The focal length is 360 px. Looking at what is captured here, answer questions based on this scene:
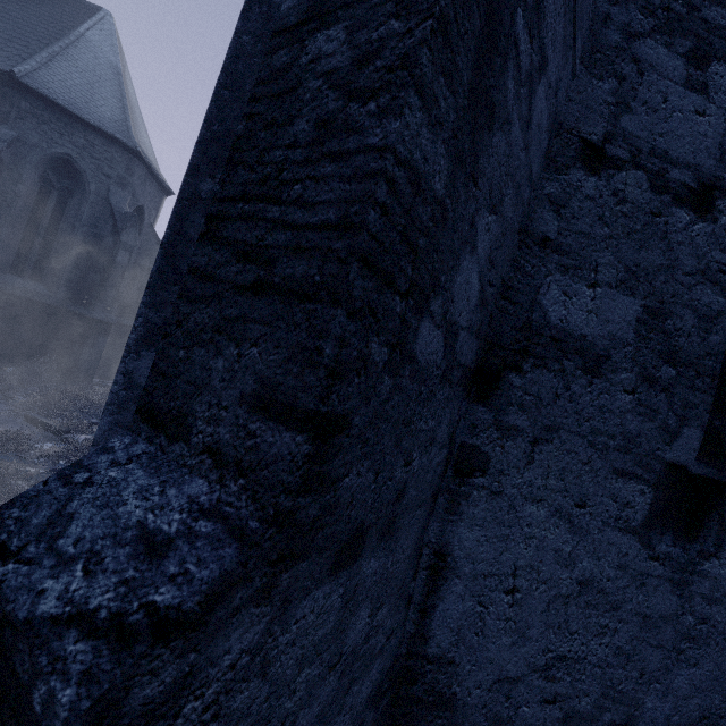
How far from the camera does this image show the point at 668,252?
218 cm

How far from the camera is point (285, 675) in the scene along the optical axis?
95 centimetres

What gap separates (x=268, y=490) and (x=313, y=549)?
0.93 feet

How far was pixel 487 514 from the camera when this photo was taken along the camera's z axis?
1982 mm

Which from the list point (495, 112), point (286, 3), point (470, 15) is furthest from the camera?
point (495, 112)

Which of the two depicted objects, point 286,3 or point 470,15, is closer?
point 470,15

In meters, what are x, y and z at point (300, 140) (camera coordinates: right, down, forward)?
(-0.17, -0.59, 0.97)

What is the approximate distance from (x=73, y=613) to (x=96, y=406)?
1036 cm

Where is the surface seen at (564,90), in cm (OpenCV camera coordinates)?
(112, -152, 202)

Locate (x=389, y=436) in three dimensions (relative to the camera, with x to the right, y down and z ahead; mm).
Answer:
(84, 230, 1144)

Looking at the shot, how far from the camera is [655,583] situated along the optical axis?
2129 millimetres

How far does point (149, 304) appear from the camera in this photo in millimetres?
3941

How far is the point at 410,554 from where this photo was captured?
66.1 inches

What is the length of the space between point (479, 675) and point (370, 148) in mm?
2529

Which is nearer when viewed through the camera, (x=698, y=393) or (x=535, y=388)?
(x=535, y=388)

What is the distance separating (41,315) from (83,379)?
2037mm

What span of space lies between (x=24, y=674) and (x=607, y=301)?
2.64 meters

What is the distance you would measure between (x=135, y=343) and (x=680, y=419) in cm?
471

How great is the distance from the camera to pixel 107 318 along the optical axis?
10617 mm

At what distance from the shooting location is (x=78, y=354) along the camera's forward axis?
1018 cm

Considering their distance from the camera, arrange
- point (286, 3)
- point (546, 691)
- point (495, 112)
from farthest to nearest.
1. point (546, 691)
2. point (495, 112)
3. point (286, 3)

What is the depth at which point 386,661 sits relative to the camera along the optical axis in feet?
5.62

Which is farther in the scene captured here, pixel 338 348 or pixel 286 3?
pixel 286 3
